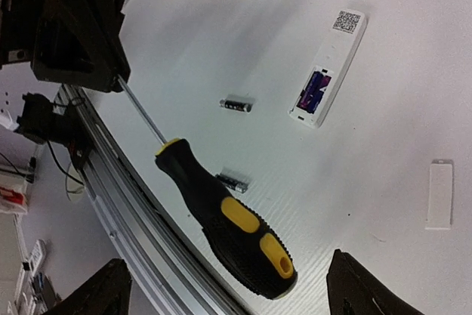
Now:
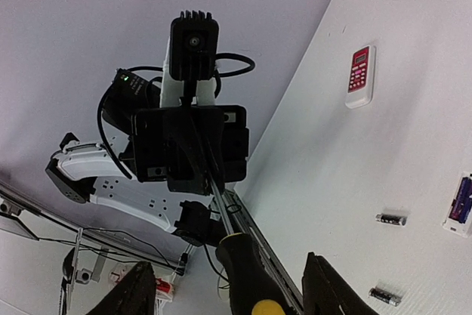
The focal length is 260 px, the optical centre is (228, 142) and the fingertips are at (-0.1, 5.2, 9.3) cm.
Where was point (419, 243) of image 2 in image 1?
[265, 130]
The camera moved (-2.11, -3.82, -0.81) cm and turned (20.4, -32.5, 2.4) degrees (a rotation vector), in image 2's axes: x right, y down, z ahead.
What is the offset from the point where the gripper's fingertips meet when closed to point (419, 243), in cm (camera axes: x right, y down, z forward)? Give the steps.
Same point in image 1: (265, 130)
Lens distortion: too large to triangulate
Depth by eye ≈ 22.3 cm
Right of the camera ≈ 21.5 cm
Down from the camera ≈ 11.4 cm
From the fingertips = (right, down, depth) - fingertips = (21.5, 11.4, 22.3) - (-0.1, 5.2, 9.3) = (21.6, 6.2, 13.0) cm
Between the fingers? no
